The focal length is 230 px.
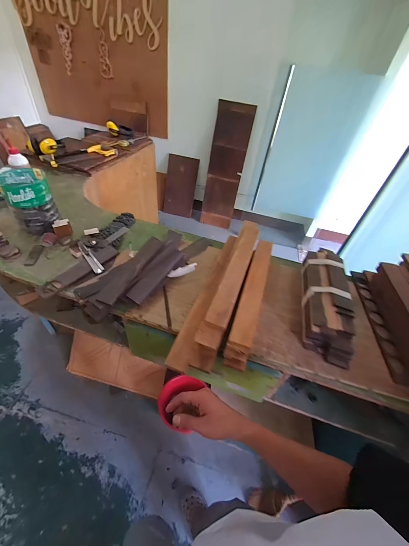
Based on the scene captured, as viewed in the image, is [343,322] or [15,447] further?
[15,447]

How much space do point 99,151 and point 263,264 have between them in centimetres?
128.5

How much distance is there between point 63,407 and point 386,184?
7.552 ft

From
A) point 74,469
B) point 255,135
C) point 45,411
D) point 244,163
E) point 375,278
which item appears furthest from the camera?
point 244,163

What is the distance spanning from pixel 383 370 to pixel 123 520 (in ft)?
4.330

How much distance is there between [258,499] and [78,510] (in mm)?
856

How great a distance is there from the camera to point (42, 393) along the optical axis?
1.388 m

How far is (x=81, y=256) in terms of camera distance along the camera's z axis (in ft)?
2.514

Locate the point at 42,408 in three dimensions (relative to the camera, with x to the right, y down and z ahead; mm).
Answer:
(-960, 799, 1338)

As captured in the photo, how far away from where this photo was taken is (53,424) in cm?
128.9

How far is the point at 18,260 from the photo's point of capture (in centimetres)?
74.2

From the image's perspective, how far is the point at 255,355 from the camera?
59.0 cm

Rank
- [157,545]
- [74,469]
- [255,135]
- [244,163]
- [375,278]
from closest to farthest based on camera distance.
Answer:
1. [157,545]
2. [375,278]
3. [74,469]
4. [255,135]
5. [244,163]

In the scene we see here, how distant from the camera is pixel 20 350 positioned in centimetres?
153.9

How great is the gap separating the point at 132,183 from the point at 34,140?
598 millimetres

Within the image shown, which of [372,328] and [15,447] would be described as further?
[15,447]

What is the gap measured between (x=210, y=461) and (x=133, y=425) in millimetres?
477

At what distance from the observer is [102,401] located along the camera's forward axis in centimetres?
136.5

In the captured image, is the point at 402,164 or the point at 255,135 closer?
the point at 402,164

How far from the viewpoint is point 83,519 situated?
41.61 inches

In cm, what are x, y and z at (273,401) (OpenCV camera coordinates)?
(22.4, 41.7, 73.5)

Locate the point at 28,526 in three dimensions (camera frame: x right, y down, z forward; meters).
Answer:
(-0.791, 1.138, 1.016)

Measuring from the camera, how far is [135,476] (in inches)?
45.71
